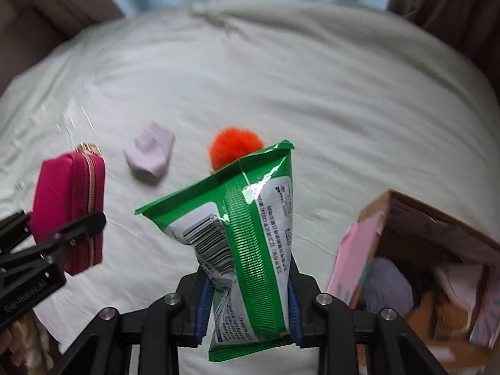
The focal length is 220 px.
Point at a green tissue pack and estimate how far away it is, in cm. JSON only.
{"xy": [241, 239], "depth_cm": 9.0}
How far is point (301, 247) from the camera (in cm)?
27.6
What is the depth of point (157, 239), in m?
0.31
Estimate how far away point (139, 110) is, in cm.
38.1
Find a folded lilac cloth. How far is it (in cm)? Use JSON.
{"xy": [150, 156], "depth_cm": 33.5}
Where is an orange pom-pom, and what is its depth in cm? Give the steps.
Pixel: (234, 146)
Edge pixels: (208, 155), (255, 133)
Apparent size = √((255 − 208)² + (155 − 133)²) = 52 px
Physical size ≈ 6.3 cm
Distance = focal length × physical size ÷ apparent size = 220 × 6.3 ÷ 52 = 26.7 cm
